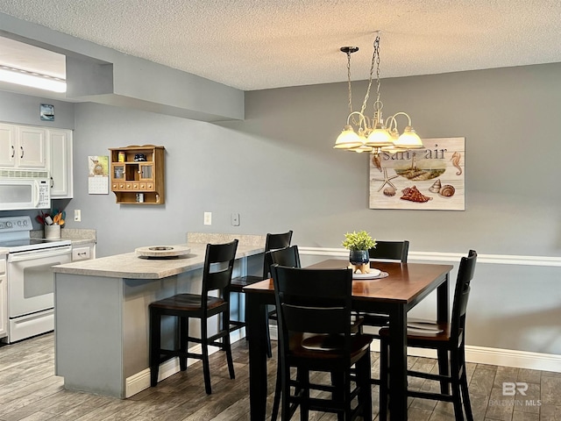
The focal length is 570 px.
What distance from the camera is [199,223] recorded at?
5.39 m

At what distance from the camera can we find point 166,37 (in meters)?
3.38

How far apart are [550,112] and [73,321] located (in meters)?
3.66

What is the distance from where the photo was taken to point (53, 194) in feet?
19.2

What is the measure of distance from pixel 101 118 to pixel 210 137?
1.31 metres

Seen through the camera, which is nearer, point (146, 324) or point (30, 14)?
point (30, 14)

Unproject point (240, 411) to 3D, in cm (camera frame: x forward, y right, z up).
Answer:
(340, -24, -120)

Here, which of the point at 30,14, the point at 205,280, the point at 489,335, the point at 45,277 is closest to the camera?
the point at 30,14

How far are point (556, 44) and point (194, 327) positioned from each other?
3174 millimetres

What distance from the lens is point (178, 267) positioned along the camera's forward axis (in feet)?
12.3

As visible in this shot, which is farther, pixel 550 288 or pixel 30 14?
pixel 550 288

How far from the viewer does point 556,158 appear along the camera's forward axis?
416cm

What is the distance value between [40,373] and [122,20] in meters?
2.59

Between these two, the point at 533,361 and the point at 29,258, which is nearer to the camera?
the point at 533,361

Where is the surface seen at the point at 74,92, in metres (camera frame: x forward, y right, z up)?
(3.75, -1.36, 0.78)

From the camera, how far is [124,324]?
3564 millimetres

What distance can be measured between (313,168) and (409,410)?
7.34 ft

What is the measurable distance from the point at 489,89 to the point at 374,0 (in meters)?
1.97

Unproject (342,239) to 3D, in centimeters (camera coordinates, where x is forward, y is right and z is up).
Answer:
(486, 53, -25)

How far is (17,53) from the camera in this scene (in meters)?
3.97

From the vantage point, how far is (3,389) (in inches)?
149

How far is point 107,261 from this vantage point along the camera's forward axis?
3.95 m

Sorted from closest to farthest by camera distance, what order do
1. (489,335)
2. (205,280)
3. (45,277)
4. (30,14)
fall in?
(30,14), (205,280), (489,335), (45,277)
